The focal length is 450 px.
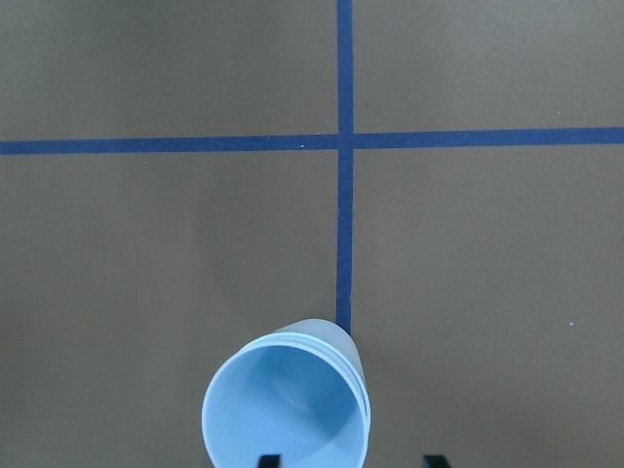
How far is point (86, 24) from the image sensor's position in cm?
34.0

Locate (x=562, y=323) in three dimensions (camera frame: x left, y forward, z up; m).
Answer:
(-0.166, 0.299, -0.060)

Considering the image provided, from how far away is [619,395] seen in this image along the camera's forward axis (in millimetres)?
295

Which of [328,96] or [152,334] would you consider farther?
[152,334]

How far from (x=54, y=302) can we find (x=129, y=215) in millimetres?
94

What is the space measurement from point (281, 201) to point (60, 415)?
0.24m

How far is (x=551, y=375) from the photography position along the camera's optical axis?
301mm

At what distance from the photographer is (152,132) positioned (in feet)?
1.09

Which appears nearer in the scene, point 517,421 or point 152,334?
point 517,421

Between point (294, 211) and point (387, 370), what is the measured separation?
0.13 m

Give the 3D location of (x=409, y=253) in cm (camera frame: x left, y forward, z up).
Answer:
(-6.7, 31.1, -1.5)

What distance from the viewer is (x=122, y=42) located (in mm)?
336

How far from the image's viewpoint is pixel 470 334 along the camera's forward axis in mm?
307

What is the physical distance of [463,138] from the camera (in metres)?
0.30

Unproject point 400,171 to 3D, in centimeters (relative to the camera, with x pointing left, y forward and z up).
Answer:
(-6.1, 31.0, 4.2)

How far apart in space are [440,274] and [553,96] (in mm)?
138

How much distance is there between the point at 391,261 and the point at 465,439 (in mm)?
133

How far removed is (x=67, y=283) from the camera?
34.9cm

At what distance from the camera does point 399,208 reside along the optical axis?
311 mm

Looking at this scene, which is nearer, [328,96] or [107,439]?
[328,96]
